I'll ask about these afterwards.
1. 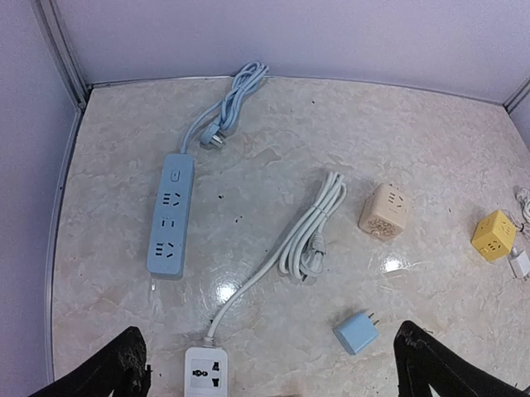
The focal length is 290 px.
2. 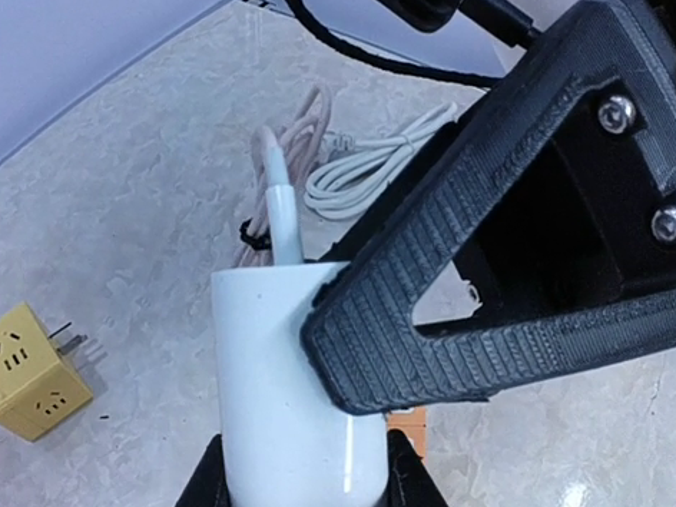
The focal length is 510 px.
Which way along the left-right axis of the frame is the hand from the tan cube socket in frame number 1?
left

